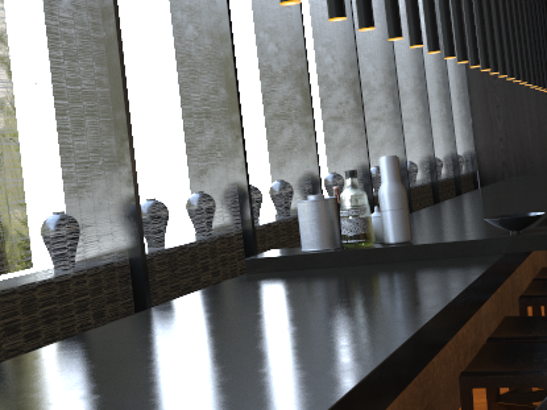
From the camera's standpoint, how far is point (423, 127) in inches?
475

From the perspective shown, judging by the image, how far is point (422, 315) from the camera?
2.96m

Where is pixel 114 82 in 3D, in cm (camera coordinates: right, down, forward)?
(-69, -53, 499)

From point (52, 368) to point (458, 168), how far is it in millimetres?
11185

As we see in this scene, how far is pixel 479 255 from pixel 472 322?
4.28 ft

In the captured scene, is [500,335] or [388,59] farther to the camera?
[388,59]

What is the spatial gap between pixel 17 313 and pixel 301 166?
379 cm

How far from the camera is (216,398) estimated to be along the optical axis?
2.15 meters

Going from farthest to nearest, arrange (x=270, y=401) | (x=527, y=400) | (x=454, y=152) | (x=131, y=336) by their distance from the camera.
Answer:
(x=454, y=152) → (x=527, y=400) → (x=131, y=336) → (x=270, y=401)

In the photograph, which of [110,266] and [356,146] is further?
[356,146]

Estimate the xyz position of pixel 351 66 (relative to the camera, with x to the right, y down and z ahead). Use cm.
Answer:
(61, -110, 926)

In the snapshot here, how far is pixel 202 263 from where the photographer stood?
19.2 ft

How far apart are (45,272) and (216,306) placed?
951 millimetres

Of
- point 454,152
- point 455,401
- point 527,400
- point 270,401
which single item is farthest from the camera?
point 454,152

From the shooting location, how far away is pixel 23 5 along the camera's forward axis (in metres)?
4.33

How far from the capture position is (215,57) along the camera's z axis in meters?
6.43

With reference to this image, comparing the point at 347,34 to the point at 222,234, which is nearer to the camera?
the point at 222,234

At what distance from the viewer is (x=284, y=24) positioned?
7620mm

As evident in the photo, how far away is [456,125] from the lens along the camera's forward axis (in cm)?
1502

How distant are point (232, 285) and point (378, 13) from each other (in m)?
6.82

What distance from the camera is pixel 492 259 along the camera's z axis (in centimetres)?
423

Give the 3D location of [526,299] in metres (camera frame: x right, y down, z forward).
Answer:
(1.02, 0.38, 4.82)

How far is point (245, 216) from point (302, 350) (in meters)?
3.84
